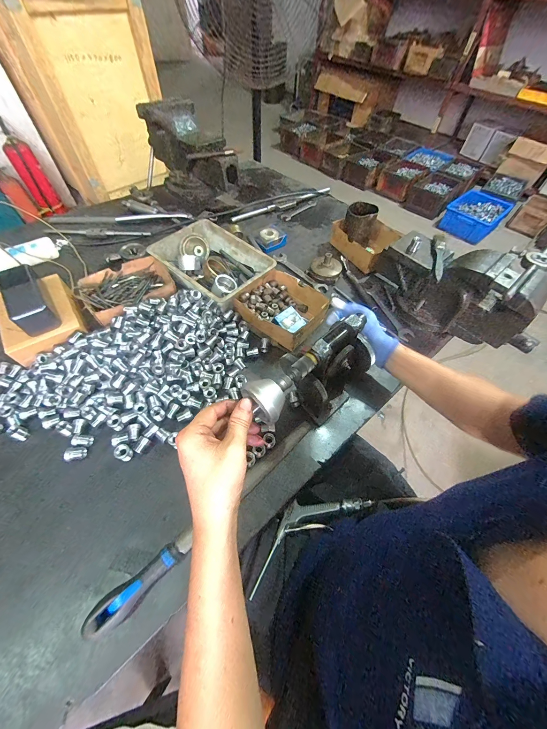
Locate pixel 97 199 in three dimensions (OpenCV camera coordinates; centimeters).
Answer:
(-114.5, -107.2, 175.7)

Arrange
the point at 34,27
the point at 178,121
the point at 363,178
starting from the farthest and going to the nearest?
the point at 363,178 → the point at 34,27 → the point at 178,121

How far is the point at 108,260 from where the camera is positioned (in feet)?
2.088

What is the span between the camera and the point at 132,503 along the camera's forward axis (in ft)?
1.280

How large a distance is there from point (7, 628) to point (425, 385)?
0.620 meters

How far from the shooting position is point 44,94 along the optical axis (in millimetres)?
1320

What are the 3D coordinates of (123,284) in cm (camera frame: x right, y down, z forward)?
(-32.4, -17.3, 58.4)

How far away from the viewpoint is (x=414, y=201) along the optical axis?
7.028 feet

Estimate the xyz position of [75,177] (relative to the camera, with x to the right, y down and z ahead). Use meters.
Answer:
(-1.226, -1.159, 1.675)

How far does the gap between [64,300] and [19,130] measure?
182.3 centimetres

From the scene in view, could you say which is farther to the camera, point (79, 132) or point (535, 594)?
point (79, 132)

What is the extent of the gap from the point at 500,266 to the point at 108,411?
2.363 ft

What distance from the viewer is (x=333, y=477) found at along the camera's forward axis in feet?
1.692

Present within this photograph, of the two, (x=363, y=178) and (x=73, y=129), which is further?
(x=363, y=178)

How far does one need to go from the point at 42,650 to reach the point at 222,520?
0.928ft

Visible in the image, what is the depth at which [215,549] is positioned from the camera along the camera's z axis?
0.224m

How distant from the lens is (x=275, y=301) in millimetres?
601

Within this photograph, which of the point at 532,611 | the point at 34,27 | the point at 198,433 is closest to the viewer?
the point at 532,611

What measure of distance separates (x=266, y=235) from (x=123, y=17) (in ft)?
5.264

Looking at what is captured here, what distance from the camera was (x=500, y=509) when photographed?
199 millimetres

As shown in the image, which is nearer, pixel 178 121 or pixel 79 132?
pixel 178 121

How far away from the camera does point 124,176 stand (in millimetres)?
1721

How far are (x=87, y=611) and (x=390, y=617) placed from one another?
0.348 meters
